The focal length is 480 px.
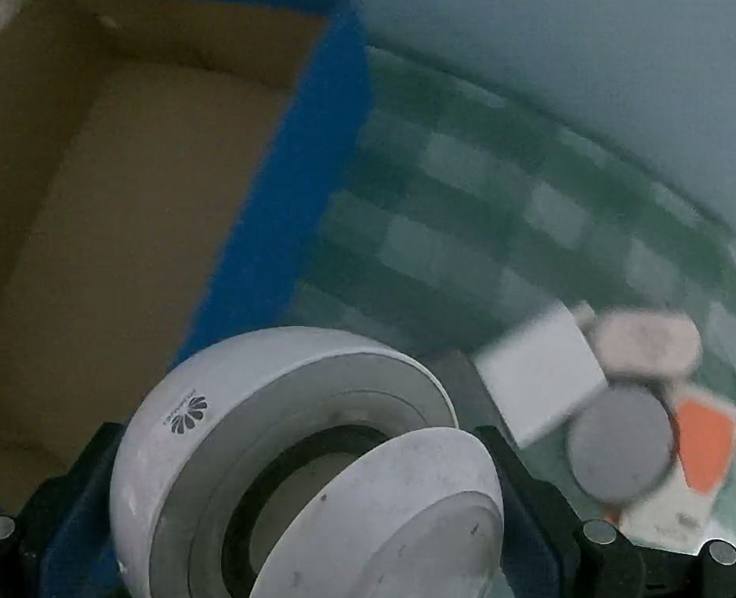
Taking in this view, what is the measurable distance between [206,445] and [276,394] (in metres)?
0.014

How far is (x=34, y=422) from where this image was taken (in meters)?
0.276

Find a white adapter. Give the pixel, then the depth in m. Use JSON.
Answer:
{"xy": [541, 371], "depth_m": 0.230}

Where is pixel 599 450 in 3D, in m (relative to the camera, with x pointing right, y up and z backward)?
(0.119, -0.074, -0.217)

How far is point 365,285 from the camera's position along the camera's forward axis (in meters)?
0.276

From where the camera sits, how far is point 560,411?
22.7cm

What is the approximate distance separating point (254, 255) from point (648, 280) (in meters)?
0.228

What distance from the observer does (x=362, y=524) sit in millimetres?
63

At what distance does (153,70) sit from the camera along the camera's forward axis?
318mm

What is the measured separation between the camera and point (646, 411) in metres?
0.208

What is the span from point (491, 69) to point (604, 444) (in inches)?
8.89

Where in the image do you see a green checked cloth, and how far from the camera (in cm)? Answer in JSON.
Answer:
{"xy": [474, 206], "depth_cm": 27.7}

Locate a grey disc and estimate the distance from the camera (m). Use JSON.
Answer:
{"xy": [619, 445], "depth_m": 0.210}

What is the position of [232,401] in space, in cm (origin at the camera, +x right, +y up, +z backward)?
(-2.1, -1.6, -7.4)

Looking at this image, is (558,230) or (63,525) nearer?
(63,525)

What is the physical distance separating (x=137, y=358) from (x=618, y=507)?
0.298 metres

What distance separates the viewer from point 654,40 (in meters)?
0.178

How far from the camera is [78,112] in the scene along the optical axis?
0.987 ft

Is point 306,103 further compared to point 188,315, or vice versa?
point 188,315
